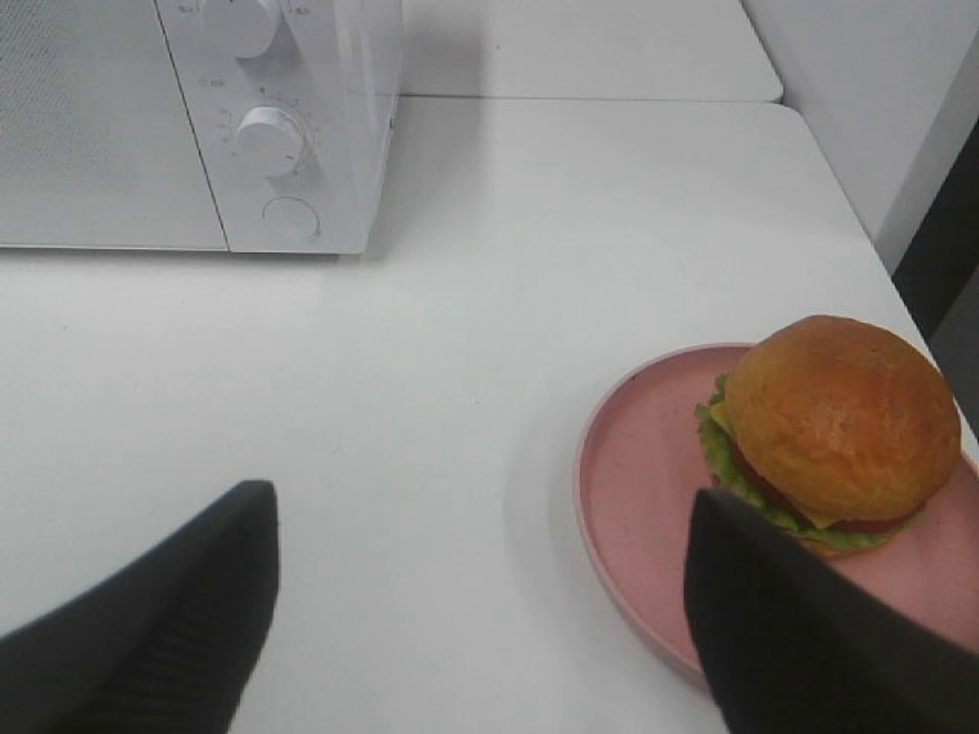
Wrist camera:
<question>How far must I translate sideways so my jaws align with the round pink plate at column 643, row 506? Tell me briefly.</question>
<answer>From here, 3.2 inches to the right.</answer>
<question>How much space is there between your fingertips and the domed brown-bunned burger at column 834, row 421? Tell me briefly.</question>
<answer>9.6 inches away.</answer>
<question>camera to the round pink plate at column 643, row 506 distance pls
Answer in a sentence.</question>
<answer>It's 15.1 inches away.</answer>
